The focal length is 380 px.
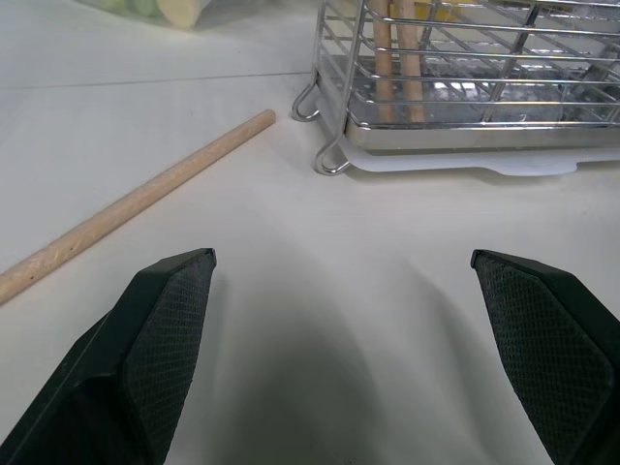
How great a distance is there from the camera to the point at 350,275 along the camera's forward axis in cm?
13.4

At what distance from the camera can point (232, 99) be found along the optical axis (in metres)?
0.227

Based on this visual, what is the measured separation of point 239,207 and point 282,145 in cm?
5.6

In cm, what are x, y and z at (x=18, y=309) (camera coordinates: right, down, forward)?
(-8.2, 2.1, 10.9)

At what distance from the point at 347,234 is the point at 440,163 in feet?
0.221

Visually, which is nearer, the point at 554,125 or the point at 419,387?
the point at 419,387

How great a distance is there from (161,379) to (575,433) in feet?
0.235

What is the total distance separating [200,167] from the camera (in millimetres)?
170

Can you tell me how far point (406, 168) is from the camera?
0.178m

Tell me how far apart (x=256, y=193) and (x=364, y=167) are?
50 millimetres

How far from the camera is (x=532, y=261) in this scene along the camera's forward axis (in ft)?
0.286

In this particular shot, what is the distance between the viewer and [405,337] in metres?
0.118

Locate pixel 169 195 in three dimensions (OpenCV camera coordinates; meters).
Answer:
(-0.055, -0.017, 0.155)

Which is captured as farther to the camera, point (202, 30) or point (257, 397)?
point (202, 30)

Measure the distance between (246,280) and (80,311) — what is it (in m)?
0.049

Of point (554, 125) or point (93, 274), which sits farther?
point (554, 125)

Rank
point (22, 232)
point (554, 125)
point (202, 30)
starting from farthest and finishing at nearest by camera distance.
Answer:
point (202, 30) → point (554, 125) → point (22, 232)

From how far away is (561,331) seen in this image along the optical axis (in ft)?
0.221

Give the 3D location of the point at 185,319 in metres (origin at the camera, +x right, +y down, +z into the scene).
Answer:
(-0.026, 0.018, 0.083)

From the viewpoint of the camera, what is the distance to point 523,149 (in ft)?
0.627

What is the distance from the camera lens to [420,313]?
4.94 inches

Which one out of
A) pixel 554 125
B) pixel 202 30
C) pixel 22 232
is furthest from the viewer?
pixel 202 30

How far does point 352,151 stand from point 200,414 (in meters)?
0.125
